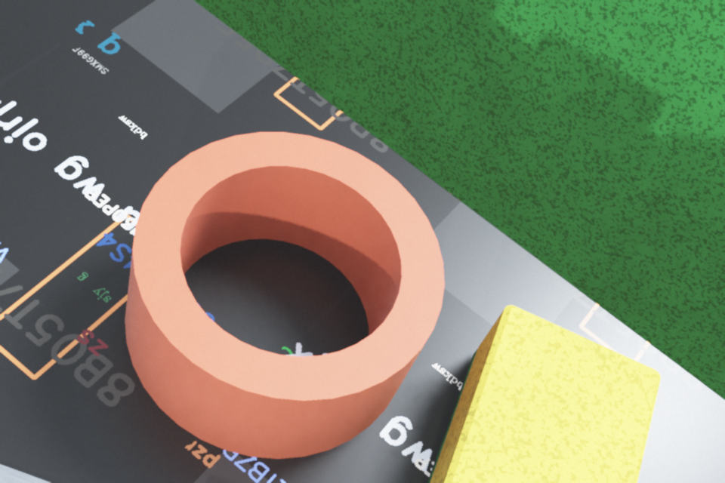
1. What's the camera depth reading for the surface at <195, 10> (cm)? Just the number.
48.8
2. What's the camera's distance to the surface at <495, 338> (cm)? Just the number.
38.3
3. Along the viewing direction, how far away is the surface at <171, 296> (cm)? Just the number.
35.1
